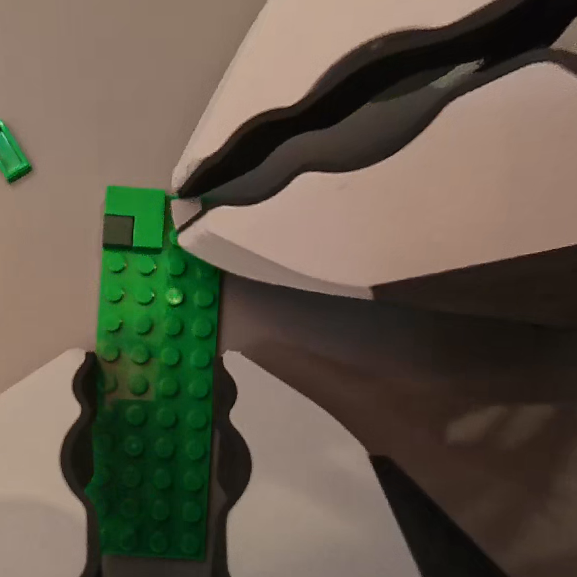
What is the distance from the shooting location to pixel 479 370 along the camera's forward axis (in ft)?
0.54

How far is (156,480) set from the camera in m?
0.13

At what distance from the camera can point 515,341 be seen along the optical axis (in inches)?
6.69

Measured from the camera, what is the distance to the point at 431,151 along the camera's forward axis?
0.10m

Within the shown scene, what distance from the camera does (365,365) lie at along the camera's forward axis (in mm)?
157

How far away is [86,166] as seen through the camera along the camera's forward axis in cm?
15.1

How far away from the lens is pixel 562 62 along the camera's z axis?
0.09m

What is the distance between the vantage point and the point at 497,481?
158 mm

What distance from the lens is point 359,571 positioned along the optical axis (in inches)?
2.82
